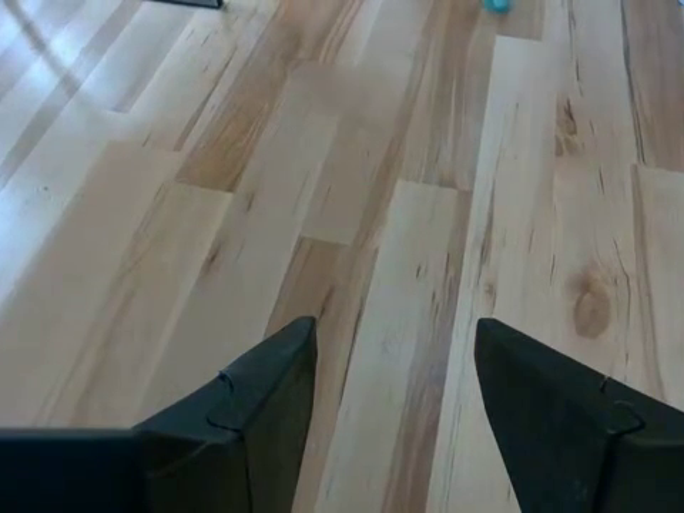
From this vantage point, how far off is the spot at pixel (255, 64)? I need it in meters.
approximately 0.32m
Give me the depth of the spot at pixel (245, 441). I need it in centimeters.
approximately 6cm
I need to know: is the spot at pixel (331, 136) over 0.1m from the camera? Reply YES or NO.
YES
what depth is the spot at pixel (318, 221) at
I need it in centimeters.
approximately 25cm
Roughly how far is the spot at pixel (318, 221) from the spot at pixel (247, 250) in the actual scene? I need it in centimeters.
approximately 4cm
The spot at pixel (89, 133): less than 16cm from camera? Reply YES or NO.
NO
